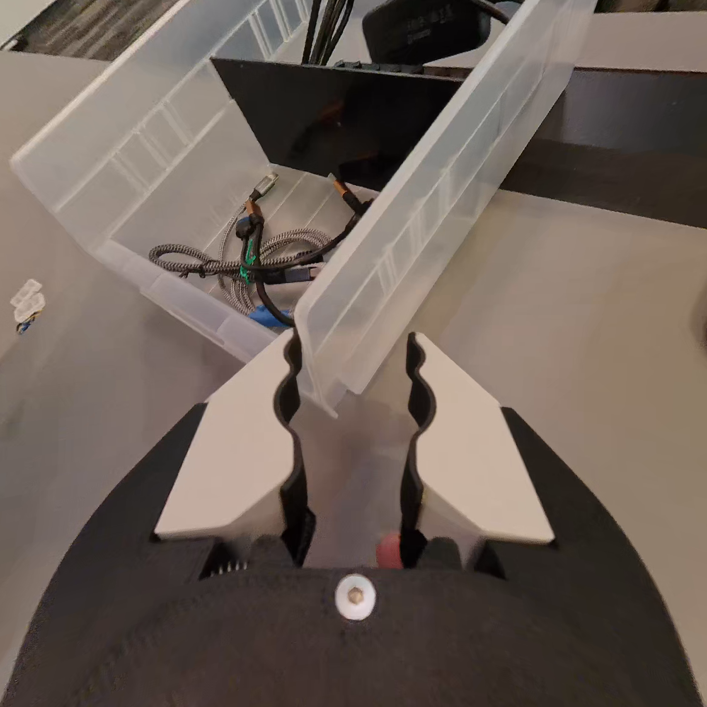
<question>Depth estimate for point (635, 217), please. Use cm.</question>
<answer>The range from the camera to point (635, 217) is 18.9cm.</answer>
<question>Is the camera more than 140cm away from point (48, 51)?</question>
<answer>yes</answer>
<question>what depth is point (189, 150) at
Use cm.</question>
<answer>The camera is separated from point (189, 150) by 24.2cm.</answer>
<question>What's the depth of point (270, 391) in this frame, in cm?</question>
<answer>Relative to the camera, point (270, 391) sits at a depth of 9.6cm.</answer>
<question>point (225, 13) vs point (550, 8), which is further away</question>
<answer>Out of point (225, 13) and point (550, 8), the one further from the camera is point (225, 13).</answer>
<question>How far from point (48, 51) is point (550, 8), in cm?</question>
<answer>A string stretched from point (550, 8) to point (48, 51) would measure 455.0cm.</answer>
<question>Estimate how far from the lens point (645, 67) is. Use cm.</question>
<answer>The range from the camera to point (645, 67) is 23.2cm.</answer>
